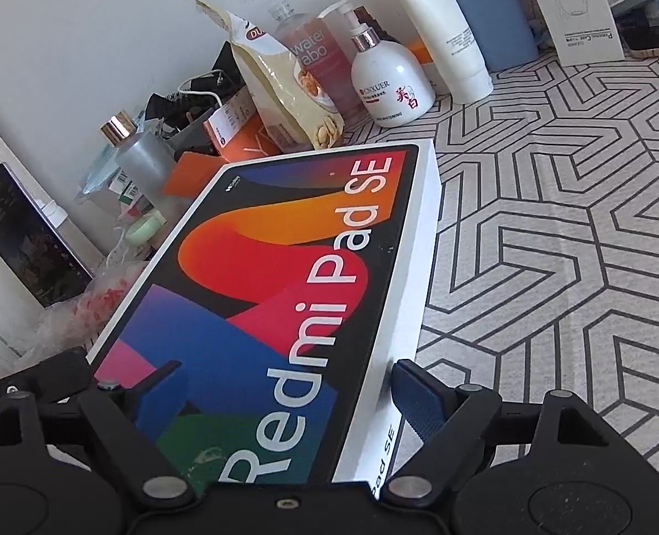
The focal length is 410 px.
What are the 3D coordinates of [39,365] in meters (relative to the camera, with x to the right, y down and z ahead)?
(-0.125, 0.043, 0.144)

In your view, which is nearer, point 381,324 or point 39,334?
point 381,324

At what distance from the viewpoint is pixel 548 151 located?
0.846 feet

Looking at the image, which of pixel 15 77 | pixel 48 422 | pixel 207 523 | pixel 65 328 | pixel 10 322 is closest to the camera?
pixel 207 523

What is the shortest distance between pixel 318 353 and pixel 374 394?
30 mm

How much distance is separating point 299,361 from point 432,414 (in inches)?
2.56

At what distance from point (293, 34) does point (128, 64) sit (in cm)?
34.9

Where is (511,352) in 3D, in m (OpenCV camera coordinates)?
(0.084, 0.038, 0.174)

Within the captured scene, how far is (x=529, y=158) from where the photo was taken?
265 millimetres

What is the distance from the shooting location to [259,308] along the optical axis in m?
0.18

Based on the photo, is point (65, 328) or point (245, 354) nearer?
point (245, 354)

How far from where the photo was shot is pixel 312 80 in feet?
1.30

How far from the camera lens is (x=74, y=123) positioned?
28.53 inches

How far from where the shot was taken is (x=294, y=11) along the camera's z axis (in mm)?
470

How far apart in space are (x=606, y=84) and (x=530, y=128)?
9.6 centimetres

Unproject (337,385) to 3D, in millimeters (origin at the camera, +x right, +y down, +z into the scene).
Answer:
(3, 41, 142)

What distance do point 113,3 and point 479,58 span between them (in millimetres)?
566

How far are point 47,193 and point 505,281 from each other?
111.4 centimetres

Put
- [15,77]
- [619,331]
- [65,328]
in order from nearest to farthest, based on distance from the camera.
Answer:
[619,331] → [65,328] → [15,77]

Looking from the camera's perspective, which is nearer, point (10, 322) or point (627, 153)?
point (627, 153)

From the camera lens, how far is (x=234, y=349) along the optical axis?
0.552 feet

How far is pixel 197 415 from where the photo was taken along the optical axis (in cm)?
14.7

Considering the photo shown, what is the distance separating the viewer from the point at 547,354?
0.531 feet
